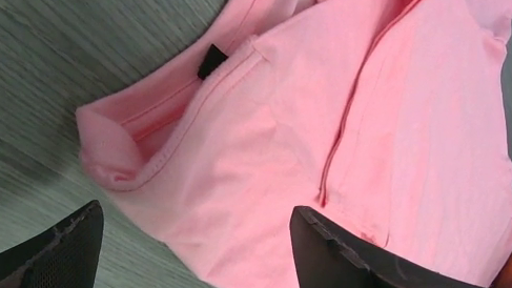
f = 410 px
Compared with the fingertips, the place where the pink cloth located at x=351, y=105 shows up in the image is higher.
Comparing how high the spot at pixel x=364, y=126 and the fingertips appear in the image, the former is higher.
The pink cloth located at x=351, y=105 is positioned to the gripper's right.
